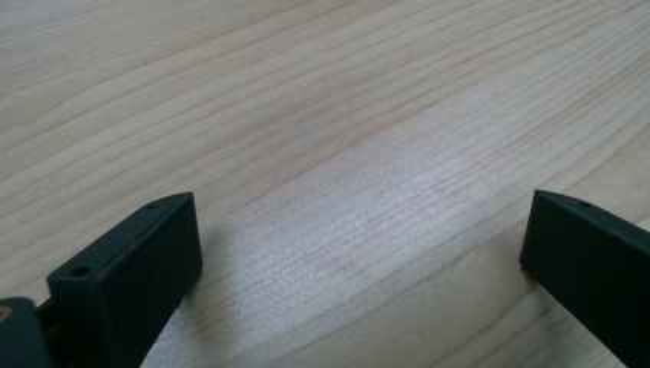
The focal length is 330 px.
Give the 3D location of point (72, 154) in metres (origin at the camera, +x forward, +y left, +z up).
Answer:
(0.145, 0.111, 0.013)

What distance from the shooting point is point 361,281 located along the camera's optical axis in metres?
0.121

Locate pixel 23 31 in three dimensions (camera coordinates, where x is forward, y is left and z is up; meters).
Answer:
(0.181, 0.165, 0.084)

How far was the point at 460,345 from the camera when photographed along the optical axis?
112mm

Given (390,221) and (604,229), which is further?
(390,221)

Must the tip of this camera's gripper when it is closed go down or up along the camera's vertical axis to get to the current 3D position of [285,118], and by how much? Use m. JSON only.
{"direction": "up", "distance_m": 0.038}

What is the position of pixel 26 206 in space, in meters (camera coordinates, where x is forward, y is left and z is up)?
(0.134, 0.121, -0.009)

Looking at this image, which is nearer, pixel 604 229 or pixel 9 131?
pixel 604 229

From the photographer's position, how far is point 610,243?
0.070m

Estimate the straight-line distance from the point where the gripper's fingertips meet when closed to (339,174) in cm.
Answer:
2.9

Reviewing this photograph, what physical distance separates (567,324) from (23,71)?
0.869 feet

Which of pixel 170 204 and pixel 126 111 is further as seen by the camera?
pixel 126 111

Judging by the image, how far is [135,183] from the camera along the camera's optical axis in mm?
138

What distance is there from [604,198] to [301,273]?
0.128 meters

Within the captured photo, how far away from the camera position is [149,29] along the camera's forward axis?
18.1 cm

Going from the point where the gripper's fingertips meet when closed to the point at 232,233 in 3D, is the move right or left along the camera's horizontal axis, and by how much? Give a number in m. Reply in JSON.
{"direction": "left", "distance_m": 0.045}

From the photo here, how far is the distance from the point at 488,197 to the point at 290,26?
13.2cm

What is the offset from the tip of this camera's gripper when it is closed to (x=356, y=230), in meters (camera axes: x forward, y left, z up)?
(0.016, -0.002, -0.010)

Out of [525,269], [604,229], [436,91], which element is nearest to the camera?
[604,229]

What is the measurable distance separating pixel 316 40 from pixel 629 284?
159mm

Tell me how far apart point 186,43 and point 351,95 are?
94 mm

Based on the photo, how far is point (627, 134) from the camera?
0.150 m

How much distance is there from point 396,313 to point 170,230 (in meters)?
0.079

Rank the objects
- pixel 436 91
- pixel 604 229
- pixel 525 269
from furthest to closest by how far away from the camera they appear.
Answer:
pixel 436 91, pixel 525 269, pixel 604 229

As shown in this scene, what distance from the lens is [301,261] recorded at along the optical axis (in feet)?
0.405

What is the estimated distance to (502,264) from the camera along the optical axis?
0.124 m

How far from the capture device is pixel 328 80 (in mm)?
163
